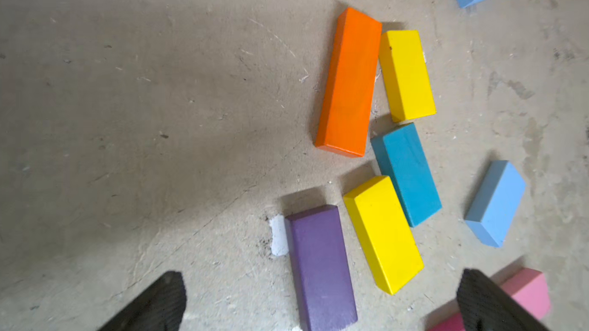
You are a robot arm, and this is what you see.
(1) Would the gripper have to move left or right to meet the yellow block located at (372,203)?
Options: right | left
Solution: right
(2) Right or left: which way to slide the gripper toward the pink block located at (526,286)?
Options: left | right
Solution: right
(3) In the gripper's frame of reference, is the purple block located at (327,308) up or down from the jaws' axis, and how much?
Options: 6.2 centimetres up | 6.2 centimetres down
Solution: 6.2 centimetres down
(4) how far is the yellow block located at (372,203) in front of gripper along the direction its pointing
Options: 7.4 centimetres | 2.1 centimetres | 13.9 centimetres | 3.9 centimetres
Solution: 7.4 centimetres
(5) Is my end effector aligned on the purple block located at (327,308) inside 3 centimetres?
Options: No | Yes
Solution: No
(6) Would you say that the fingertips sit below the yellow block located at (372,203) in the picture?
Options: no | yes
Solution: yes
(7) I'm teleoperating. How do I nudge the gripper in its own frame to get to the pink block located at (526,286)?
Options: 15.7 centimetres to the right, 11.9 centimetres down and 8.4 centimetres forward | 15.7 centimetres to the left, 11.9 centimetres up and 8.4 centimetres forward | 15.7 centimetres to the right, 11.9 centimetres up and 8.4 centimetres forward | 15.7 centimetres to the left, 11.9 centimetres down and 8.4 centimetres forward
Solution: 15.7 centimetres to the right, 11.9 centimetres down and 8.4 centimetres forward
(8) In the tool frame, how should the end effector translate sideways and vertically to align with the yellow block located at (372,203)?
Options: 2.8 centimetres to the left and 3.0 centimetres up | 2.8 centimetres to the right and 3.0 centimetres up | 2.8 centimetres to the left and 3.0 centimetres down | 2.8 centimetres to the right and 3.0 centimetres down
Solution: 2.8 centimetres to the right and 3.0 centimetres down
